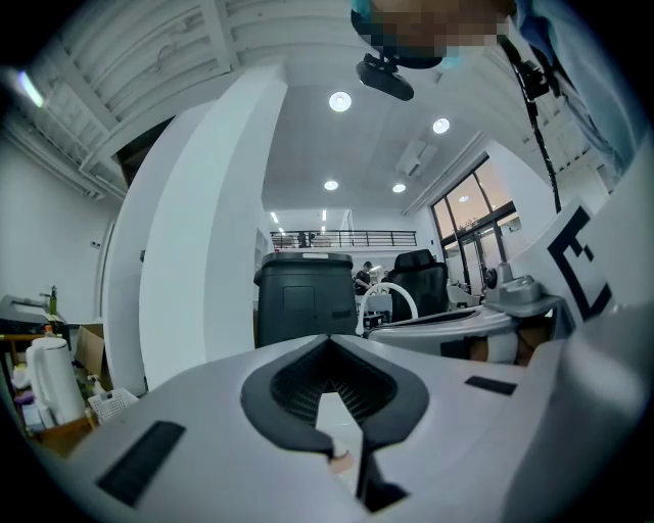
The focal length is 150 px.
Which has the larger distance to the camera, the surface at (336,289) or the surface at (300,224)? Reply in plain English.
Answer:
Depth comparison of the surface at (336,289) and the surface at (300,224): the farther is the surface at (300,224).
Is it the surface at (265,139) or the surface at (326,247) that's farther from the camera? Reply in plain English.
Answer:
As for the surface at (265,139) and the surface at (326,247), the farther away is the surface at (326,247).
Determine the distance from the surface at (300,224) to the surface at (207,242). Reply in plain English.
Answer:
The Euclidean distance from the surface at (300,224) to the surface at (207,242) measures 6301 mm.
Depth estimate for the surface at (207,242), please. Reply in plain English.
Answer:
Looking through the camera, the surface at (207,242) is about 247 mm away.
